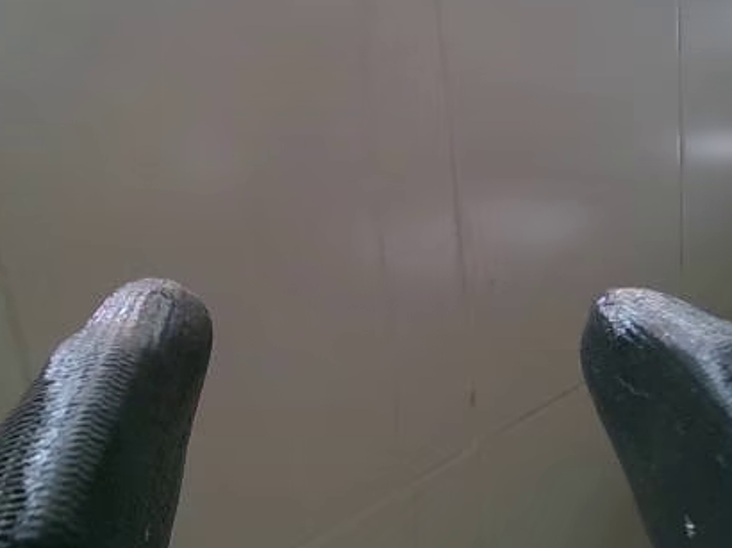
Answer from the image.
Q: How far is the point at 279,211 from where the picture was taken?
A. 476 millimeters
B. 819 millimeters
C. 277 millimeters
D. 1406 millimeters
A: C. 277 millimeters
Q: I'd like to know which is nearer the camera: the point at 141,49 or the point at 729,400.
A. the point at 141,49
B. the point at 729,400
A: B. the point at 729,400
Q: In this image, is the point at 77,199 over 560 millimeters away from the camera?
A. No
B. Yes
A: A. No
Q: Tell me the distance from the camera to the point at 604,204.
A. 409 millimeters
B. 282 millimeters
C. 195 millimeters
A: A. 409 millimeters
